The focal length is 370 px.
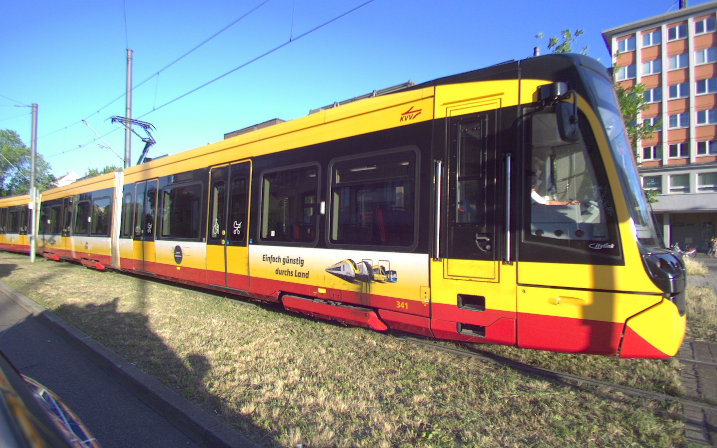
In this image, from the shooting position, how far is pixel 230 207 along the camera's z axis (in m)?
7.16

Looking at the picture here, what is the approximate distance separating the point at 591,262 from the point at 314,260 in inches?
136

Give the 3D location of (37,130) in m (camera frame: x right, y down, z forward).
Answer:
(-25.12, -7.16, 29.69)

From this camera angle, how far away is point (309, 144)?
5.77 m

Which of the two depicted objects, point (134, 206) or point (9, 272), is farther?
point (9, 272)

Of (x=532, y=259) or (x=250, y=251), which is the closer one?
(x=532, y=259)

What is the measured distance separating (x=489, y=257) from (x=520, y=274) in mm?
349

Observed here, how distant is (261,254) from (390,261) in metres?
2.68

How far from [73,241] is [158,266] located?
7.60 m

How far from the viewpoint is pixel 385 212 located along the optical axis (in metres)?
5.06

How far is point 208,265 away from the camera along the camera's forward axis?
24.7ft

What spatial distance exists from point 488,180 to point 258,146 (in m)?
4.14

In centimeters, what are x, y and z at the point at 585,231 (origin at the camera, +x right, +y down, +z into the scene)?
(224, 8, 359)

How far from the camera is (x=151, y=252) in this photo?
9458 mm

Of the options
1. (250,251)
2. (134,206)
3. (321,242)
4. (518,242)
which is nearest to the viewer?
(518,242)

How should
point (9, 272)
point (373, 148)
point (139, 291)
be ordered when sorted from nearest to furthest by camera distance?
point (373, 148) → point (139, 291) → point (9, 272)

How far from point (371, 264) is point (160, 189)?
684 centimetres

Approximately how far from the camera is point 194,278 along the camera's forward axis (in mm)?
7906

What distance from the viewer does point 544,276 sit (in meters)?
3.62

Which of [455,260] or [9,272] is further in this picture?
[9,272]

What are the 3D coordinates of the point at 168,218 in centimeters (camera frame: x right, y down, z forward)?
(-459, -9, 926)

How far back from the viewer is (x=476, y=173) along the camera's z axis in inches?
157

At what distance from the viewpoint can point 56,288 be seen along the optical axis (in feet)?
27.9
